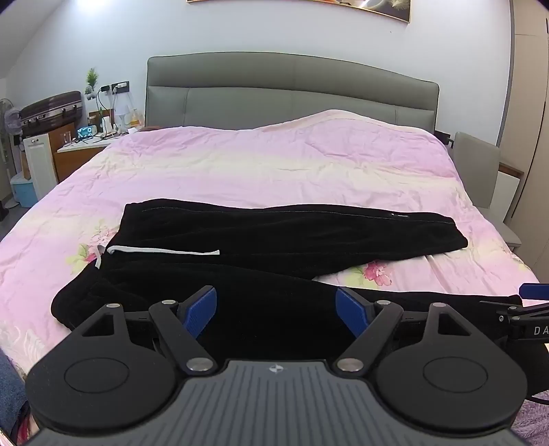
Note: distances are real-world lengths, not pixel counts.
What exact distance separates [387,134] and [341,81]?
523 mm

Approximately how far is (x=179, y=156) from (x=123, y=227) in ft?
1.707

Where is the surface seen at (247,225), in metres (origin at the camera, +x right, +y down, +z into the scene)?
(-0.084, -0.014, 0.623)

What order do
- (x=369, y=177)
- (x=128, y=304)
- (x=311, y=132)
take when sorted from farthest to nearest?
(x=311, y=132) → (x=369, y=177) → (x=128, y=304)

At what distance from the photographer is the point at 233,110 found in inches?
60.52

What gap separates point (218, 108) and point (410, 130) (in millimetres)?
1246

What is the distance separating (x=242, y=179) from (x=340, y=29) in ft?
4.845

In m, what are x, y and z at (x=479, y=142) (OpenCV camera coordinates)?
(1.251, -0.560, 1.180)

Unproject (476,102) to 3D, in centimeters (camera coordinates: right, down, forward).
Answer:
(157.6, -103.6, 140.6)

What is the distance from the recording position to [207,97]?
60.51 inches

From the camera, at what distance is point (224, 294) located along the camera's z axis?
1.426 feet

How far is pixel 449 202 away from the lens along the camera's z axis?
32.66 inches

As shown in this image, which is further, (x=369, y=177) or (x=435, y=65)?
(x=435, y=65)

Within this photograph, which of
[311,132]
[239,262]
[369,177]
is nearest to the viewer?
[239,262]

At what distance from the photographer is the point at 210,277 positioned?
0.460m

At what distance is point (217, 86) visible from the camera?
60.07 inches

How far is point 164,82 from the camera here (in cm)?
154.0

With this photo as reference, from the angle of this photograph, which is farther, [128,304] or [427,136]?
[427,136]

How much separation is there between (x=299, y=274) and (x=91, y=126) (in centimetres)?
253.7

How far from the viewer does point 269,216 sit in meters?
0.663

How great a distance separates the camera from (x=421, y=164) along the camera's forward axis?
110.1cm

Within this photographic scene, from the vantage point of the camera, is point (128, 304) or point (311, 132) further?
point (311, 132)

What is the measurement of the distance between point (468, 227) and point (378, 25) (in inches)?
63.05
